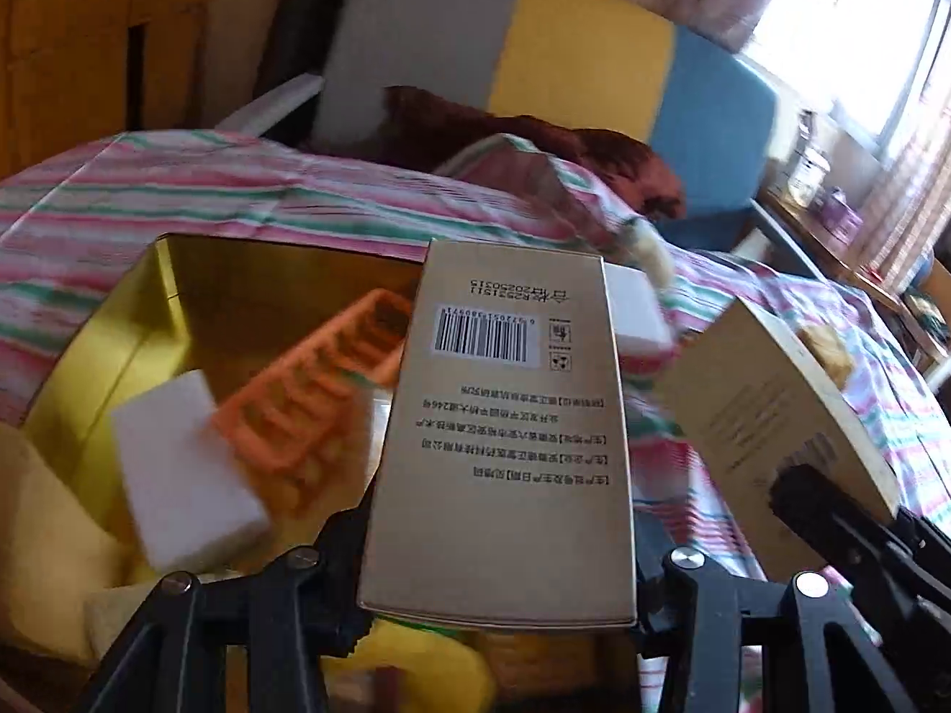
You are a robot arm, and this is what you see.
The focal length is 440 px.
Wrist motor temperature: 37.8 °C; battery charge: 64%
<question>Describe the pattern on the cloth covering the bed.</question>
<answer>It has stripes in pink, white and green.</answer>
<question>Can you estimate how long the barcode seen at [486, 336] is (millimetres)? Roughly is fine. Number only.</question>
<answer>23</answer>
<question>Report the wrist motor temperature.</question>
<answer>The wrist motor temperature is 37.8 °C.</answer>
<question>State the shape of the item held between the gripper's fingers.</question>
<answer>A rectangular box</answer>
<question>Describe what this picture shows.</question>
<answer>A black gripper holds a cardboard carton with printed Chinese text and a barcode above a gold-lined container holding an orange plastic item and a white block, on a bed with a striped cover.</answer>
